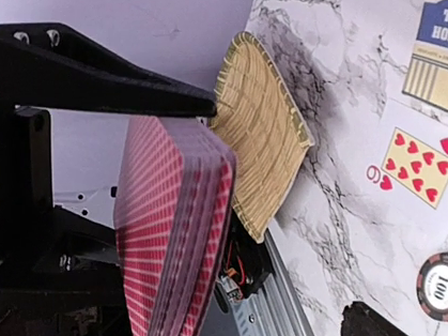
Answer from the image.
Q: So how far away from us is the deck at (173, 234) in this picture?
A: 3.1 inches
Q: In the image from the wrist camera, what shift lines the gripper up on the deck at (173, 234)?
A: 0.1 inches left / 1.4 inches up
